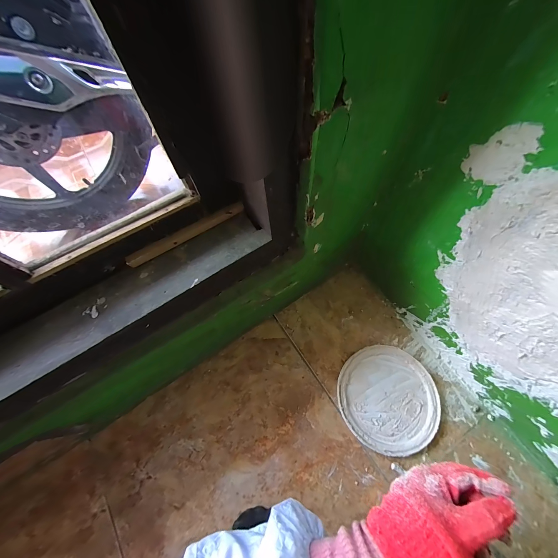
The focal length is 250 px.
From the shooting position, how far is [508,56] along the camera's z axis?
8.40 inches

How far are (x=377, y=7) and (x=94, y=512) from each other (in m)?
0.715

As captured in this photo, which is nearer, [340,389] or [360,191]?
[360,191]

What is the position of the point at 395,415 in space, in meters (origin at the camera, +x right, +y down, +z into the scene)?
(0.209, 0.247, 0.450)

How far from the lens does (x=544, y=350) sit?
0.319m

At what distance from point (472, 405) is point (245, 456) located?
41.7cm

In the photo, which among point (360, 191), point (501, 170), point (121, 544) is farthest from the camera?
point (121, 544)

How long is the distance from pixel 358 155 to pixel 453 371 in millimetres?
446

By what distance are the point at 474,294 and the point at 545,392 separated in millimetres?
161

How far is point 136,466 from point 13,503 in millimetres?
247

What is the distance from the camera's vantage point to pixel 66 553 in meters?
0.390

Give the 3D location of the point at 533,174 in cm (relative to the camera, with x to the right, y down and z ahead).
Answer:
(24.4, -10.0, 23.9)

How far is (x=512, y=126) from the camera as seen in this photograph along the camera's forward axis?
23.6 cm

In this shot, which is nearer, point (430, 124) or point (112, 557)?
point (430, 124)

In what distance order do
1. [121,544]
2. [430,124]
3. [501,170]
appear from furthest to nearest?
[121,544]
[430,124]
[501,170]

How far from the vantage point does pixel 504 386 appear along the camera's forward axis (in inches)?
15.89

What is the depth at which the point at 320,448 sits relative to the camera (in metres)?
0.437

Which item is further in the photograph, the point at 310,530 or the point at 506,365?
the point at 506,365

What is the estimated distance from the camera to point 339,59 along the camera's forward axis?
17.5 centimetres

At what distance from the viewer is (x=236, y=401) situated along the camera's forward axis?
472mm

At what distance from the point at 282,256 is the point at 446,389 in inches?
15.71

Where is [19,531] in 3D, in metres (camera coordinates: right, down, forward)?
(-0.417, 0.407, 0.402)

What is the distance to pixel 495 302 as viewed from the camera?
34.3cm
